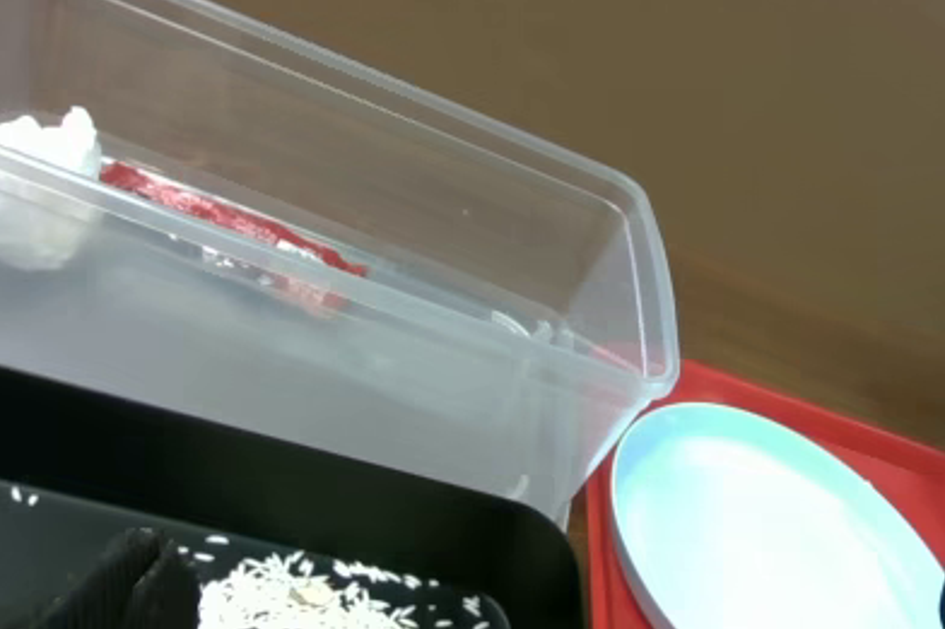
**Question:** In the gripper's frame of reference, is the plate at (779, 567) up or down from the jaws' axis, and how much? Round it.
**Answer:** down 0.21 m

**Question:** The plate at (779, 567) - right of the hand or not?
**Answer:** yes

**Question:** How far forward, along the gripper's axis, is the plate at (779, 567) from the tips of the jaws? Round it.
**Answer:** 0.21 m

